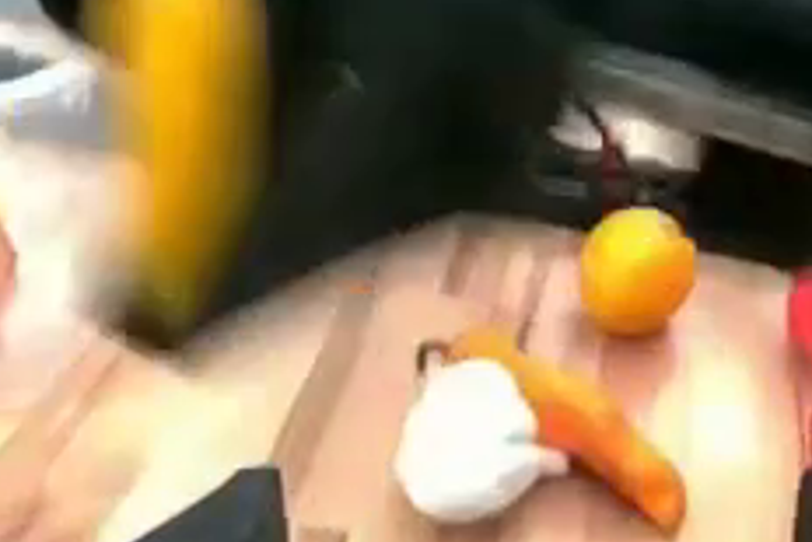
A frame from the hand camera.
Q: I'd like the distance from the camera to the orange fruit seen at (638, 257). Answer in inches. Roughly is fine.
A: 22 in
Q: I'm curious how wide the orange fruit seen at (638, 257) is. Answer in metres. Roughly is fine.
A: 0.06 m
